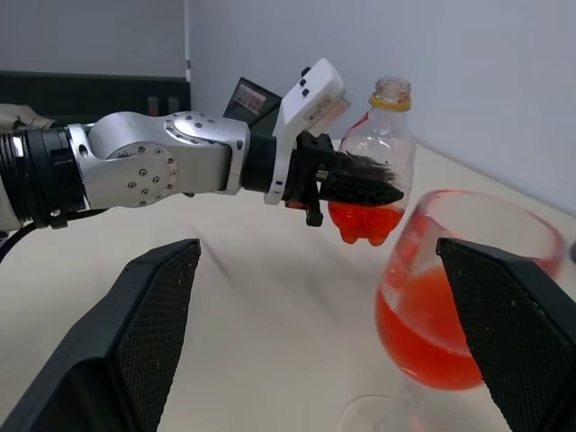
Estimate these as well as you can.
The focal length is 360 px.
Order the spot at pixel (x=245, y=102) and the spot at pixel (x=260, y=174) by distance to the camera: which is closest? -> the spot at pixel (x=260, y=174)
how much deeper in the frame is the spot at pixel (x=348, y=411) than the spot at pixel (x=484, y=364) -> approximately 17.7 centimetres
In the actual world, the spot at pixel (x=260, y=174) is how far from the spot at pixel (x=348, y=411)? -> approximately 19.0 centimetres
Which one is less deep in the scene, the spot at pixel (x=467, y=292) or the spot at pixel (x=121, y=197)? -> the spot at pixel (x=467, y=292)
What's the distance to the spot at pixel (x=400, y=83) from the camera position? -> approximately 27.9 centimetres
